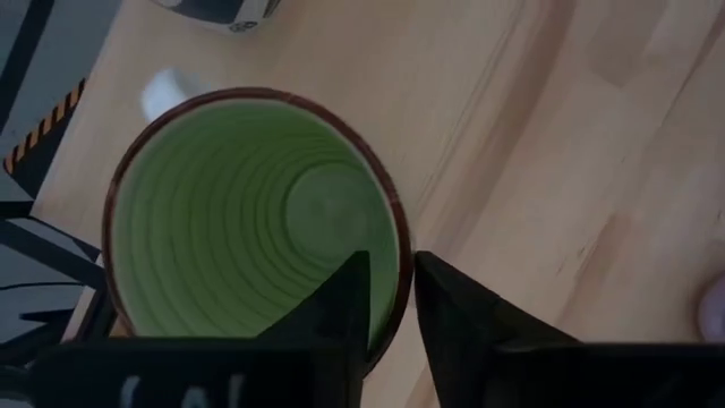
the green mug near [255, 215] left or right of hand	left
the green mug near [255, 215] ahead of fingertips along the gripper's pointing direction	3.8cm
